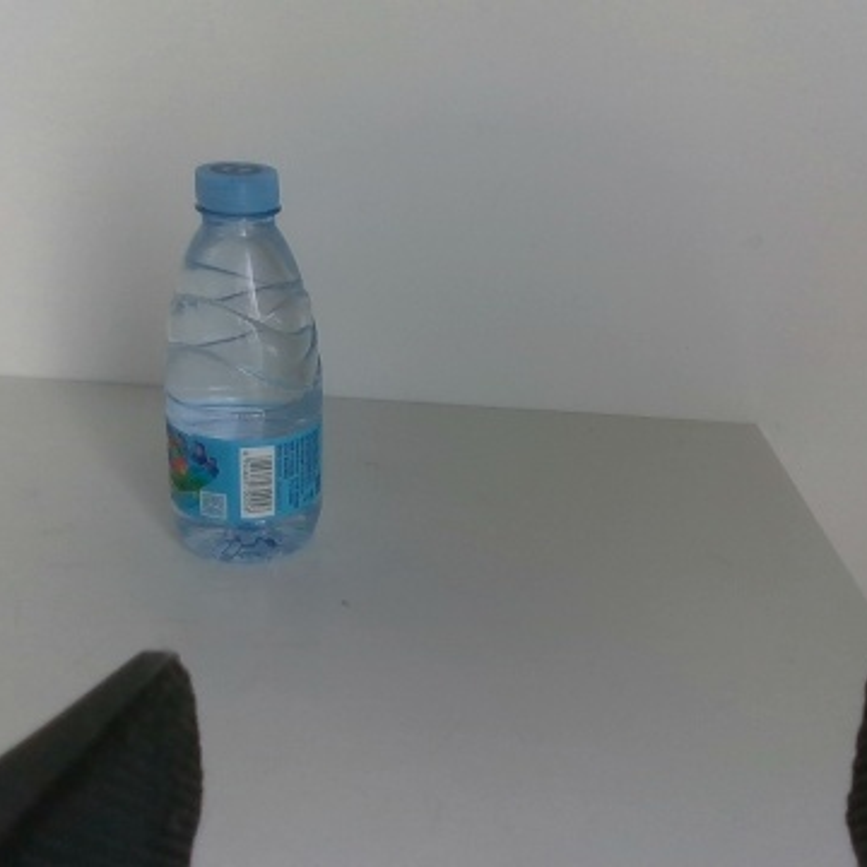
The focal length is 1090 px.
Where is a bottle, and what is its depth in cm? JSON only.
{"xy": [244, 364], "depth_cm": 45.9}
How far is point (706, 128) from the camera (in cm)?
60.2
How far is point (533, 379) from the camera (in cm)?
67.2
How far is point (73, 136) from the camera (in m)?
0.603
